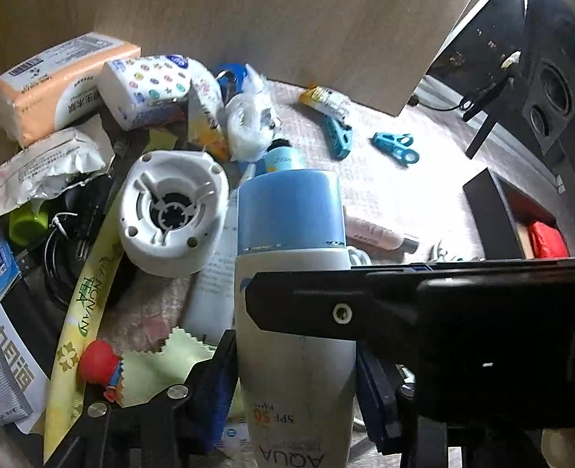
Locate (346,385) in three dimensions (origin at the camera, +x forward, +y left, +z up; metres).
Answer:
(0.086, -0.020, -0.052)

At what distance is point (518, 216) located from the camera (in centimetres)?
33.9

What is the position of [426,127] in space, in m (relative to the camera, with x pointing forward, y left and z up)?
(0.347, -0.193, 0.155)

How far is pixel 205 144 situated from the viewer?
158 mm

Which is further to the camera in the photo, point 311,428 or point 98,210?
point 98,210

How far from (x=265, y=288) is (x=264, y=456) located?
0.071 meters

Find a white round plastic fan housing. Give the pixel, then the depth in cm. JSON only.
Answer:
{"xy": [173, 219], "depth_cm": 12.0}

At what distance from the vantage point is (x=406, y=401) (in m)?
0.066

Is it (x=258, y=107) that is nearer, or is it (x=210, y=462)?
(x=210, y=462)

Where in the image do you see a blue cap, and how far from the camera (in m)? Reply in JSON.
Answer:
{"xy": [290, 210], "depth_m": 0.096}

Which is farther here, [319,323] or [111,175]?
[111,175]

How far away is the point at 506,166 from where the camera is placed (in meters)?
0.443

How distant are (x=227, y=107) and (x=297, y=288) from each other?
0.139m

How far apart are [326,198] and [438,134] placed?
0.351 metres

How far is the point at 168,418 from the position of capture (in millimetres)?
59

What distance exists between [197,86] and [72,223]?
101mm

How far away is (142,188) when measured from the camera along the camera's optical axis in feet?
0.367

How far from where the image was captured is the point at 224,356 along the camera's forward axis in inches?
3.61

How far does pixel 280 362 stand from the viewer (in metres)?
0.086
